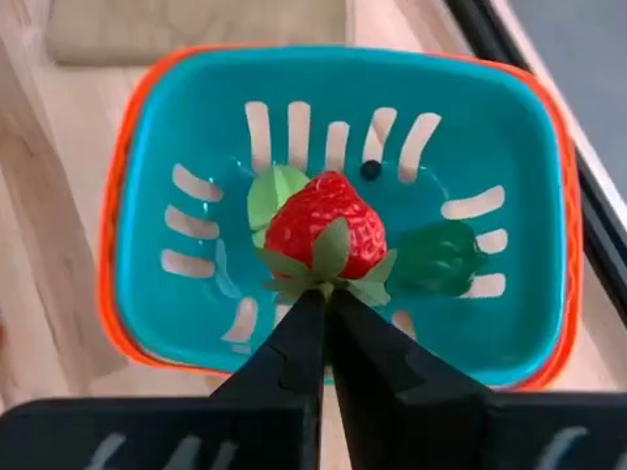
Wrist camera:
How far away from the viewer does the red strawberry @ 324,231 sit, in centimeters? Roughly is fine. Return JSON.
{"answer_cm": 11}
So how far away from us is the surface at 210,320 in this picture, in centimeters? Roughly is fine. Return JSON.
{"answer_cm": 25}
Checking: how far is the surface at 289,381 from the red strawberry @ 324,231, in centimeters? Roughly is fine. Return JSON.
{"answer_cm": 5}
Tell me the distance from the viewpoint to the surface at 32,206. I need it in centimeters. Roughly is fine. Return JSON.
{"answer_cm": 29}
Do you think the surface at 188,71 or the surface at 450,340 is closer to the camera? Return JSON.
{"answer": "surface at 188,71"}
